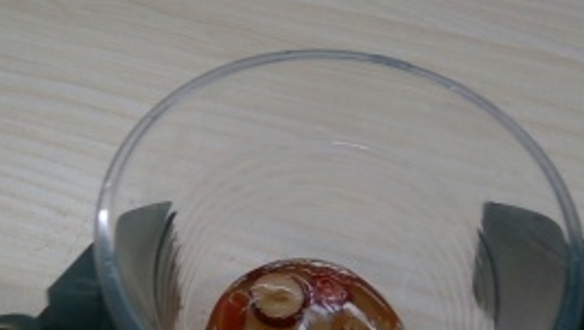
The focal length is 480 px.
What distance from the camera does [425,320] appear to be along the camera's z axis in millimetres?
152

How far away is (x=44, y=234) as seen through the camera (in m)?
0.171

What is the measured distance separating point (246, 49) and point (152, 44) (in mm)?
49

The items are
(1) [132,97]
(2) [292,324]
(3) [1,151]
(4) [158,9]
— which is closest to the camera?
(2) [292,324]

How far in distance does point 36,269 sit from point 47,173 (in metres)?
0.046

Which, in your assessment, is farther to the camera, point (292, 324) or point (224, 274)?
point (224, 274)

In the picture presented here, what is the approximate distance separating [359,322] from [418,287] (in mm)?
65

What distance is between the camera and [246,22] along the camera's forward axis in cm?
27.2

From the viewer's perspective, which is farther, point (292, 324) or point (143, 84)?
point (143, 84)

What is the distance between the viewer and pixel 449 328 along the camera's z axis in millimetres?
144

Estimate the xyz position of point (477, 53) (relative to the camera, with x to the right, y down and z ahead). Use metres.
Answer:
(0.101, -0.060, 0.265)

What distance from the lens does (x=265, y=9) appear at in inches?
11.10

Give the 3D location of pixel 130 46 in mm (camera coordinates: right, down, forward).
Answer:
(-84, -61, 251)

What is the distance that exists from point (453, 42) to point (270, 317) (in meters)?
0.219

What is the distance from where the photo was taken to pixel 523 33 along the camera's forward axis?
0.281 m

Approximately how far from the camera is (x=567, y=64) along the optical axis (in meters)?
0.264

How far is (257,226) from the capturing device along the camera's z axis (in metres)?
0.174

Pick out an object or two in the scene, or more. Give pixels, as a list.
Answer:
- clear plastic cup (313,191)
